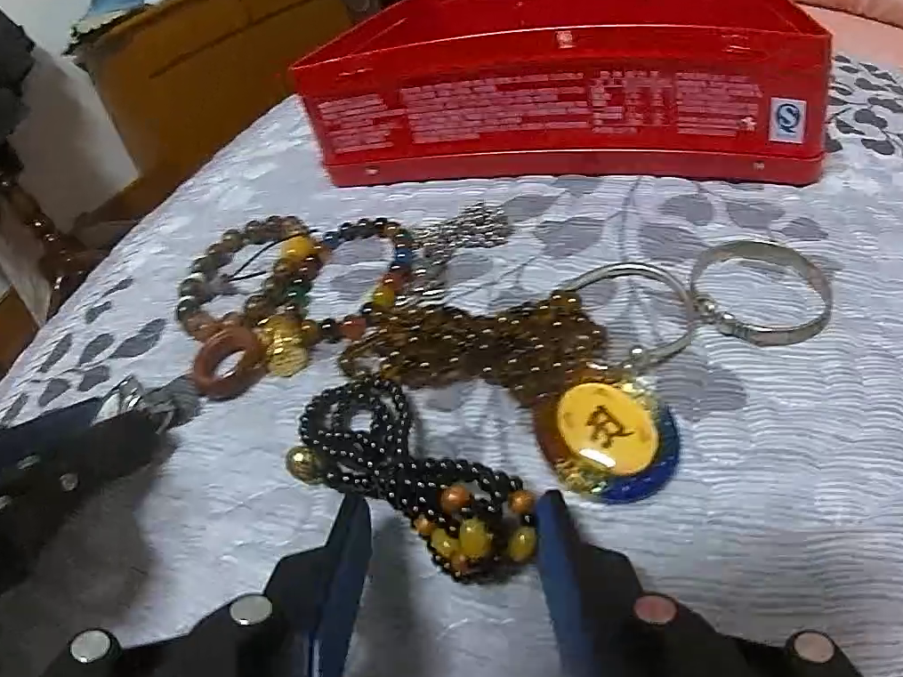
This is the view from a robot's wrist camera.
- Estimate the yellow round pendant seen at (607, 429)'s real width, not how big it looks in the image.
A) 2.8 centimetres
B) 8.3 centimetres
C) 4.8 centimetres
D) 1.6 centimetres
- A)
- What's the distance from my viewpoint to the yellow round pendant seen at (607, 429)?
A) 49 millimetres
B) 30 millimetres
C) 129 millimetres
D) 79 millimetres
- C)
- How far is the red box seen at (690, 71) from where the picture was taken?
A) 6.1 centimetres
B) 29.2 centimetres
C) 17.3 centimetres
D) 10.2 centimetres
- C)
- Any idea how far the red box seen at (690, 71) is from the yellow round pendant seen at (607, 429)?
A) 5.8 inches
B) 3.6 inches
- A)
